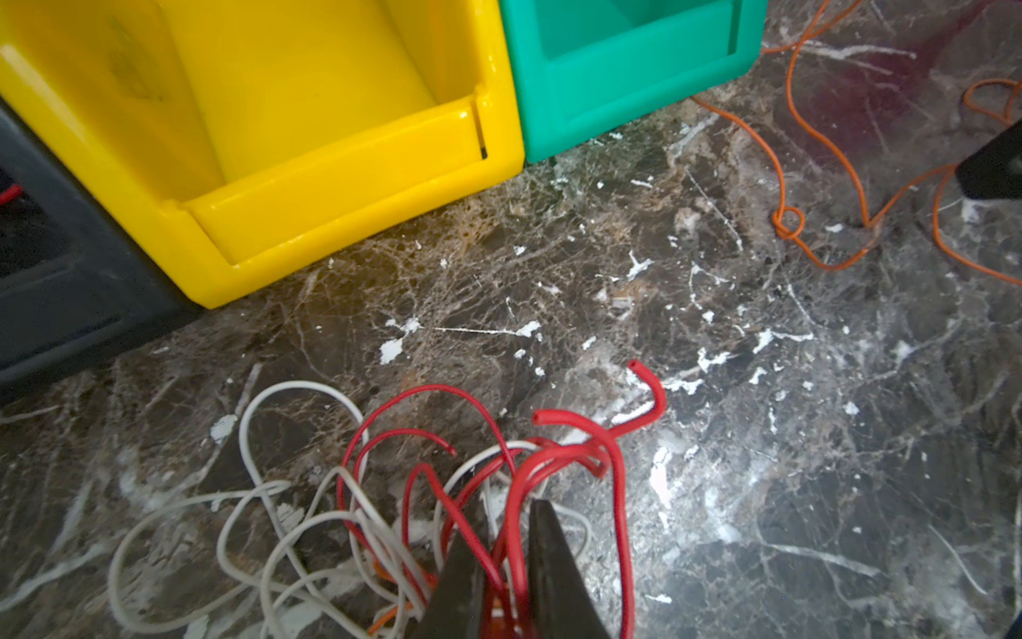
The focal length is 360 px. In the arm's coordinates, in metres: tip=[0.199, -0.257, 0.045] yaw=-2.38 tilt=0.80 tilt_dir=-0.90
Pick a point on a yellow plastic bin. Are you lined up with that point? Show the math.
Yellow plastic bin: at (260, 129)
Going straight down, the gripper lands at: (507, 521)
Error right in the image ≈ -0.108 m
Error up in the image ≈ 0.143 m
Image right, in the arm's axes = (cos(yaw), sin(yaw)) = (cos(-2.38), sin(-2.38)) = (-0.724, -0.690)
Image up, in the arm's axes = (-sin(yaw), cos(yaw)) = (0.690, -0.724)
Move = error right × image right + error up × image up = -0.108 × (-0.724, -0.690) + 0.143 × (0.690, -0.724) = (0.177, -0.029) m
Goal = tip + move = (0.199, -0.257) + (0.177, -0.029) = (0.376, -0.286) m
Distance to move = √(0.177² + (-0.029)²) = 0.179 m
Lined up (within 0.02 m)? 0.179 ≥ 0.02, so no
